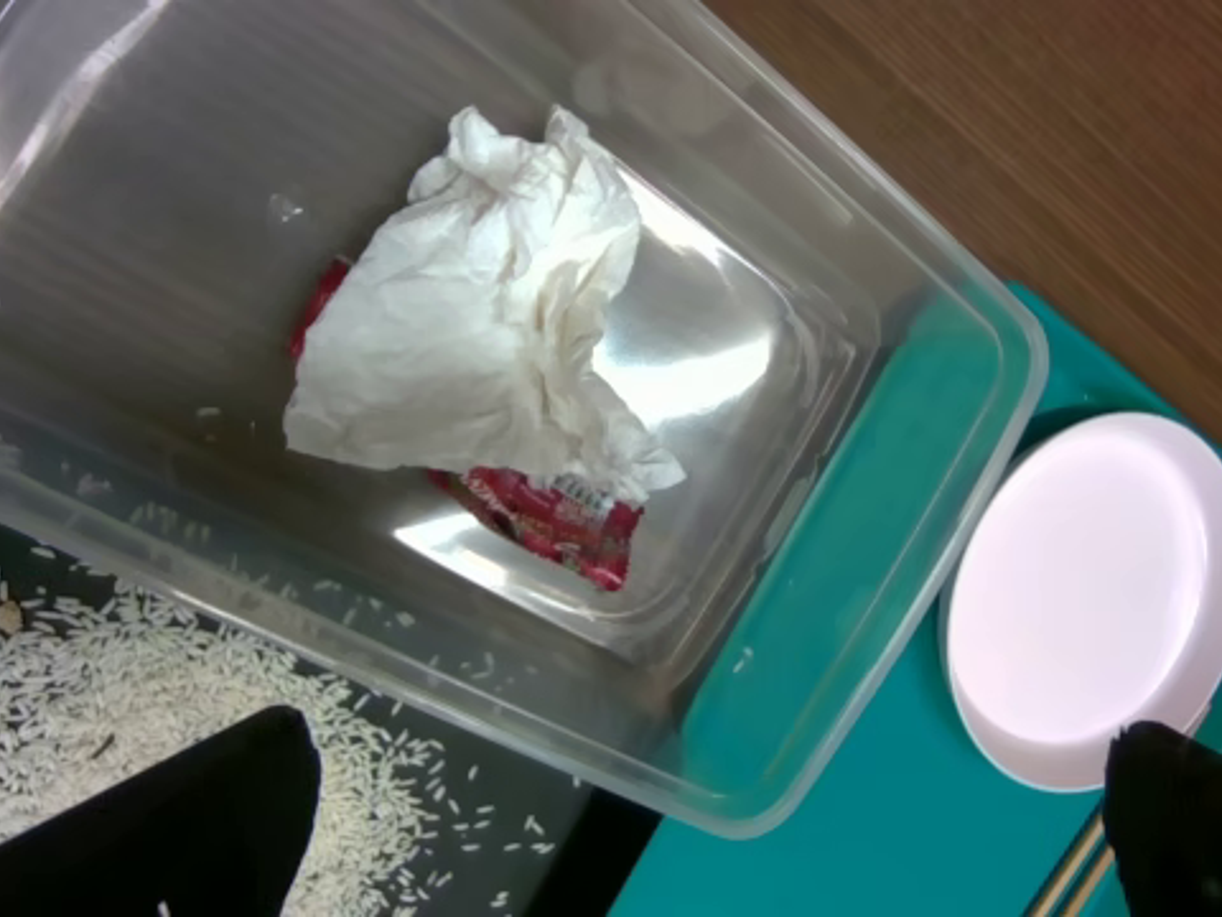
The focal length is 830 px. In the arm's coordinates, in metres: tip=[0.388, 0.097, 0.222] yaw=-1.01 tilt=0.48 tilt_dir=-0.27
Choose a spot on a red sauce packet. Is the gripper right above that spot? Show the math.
Red sauce packet: pixel (563, 520)
Spot straight below the gripper: (512, 490)
Offset right in the image ≈ 0.017 m
Offset up in the image ≈ -0.012 m
Image right, in the arm's axes = (cos(yaw), sin(yaw)) = (cos(-1.01), sin(-1.01)) = (0.532, -0.847)
Image up, in the arm's axes = (-sin(yaw), cos(yaw)) = (0.847, 0.532)
Move = offset right × image right + offset up × image up = 0.017 × (0.532, -0.847) + (-0.012) × (0.847, 0.532) = (-0.001, -0.021) m
Goal = tip + move = (0.388, 0.097) + (-0.001, -0.021) = (0.387, 0.076) m
Length of the move = √((-0.001)² + (-0.021)²) = 0.021 m
Lined up (within 0.02 m)? 0.021 ≥ 0.02, so no
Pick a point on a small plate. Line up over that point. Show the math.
Small plate: pixel (1095, 599)
Spot straight below the gripper: (512, 490)
Offset right in the image ≈ 0.291 m
Offset up in the image ≈ -0.080 m
Image right, in the arm's axes = (cos(yaw), sin(yaw)) = (cos(-1.01), sin(-1.01)) = (0.532, -0.847)
Image up, in the arm's axes = (-sin(yaw), cos(yaw)) = (0.847, 0.532)
Move = offset right × image right + offset up × image up = 0.291 × (0.532, -0.847) + (-0.080) × (0.847, 0.532) = (0.087, -0.289) m
Goal = tip + move = (0.388, 0.097) + (0.087, -0.289) = (0.475, -0.192) m
Length of the move = √(0.087² + (-0.289)²) = 0.302 m
Already lined up (within 0.02 m)? 0.302 ≥ 0.02, so no
